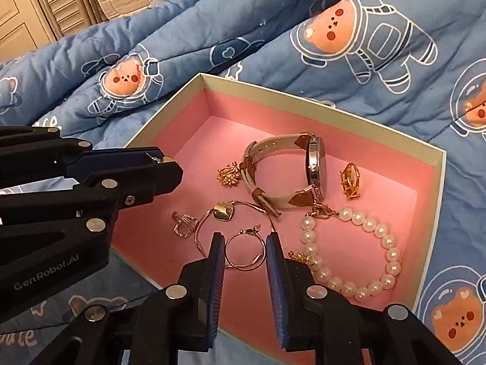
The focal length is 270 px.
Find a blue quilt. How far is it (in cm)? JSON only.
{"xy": [372, 3], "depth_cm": 15.1}
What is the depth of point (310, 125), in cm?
19.3
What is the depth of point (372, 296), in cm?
14.0
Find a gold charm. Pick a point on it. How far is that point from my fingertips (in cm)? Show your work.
Where the fingertips would meet: at (246, 245), depth ≈ 12.9 cm
Gold charm: at (350, 175), depth ≈ 18.1 cm
Ahead = object depth - fingertip depth = 18.1 - 12.9 = 5.2 cm
Right of the fingertips ≈ 7.4 cm
Down from the fingertips ≈ -3.3 cm
Total distance = sqrt(ahead^2 + right^2 + down^2) = sqrt(5.2^2 + 7.4^2 + (-3.3)^2) = 9.6 cm
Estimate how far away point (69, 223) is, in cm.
7.7
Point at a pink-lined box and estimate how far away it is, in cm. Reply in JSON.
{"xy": [206, 125], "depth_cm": 24.3}
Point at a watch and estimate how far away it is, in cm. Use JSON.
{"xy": [311, 143], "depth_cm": 16.7}
